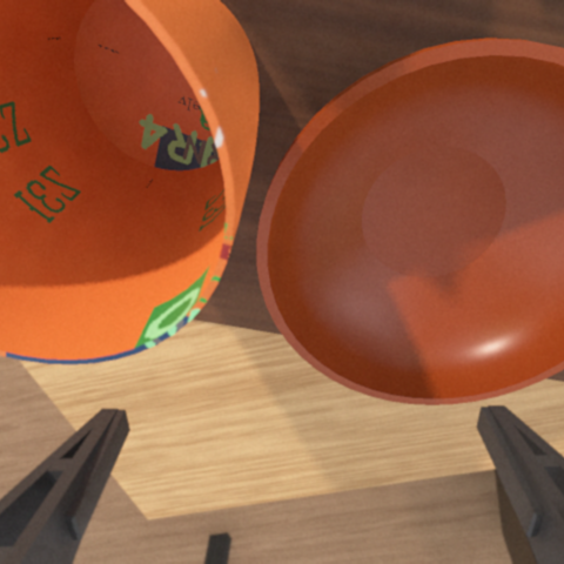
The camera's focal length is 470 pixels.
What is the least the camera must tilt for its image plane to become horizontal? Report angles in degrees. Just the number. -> 33
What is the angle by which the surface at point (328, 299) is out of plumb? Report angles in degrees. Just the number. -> 50
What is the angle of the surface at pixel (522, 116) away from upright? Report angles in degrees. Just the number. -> 59
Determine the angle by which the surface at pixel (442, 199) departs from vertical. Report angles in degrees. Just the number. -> 90
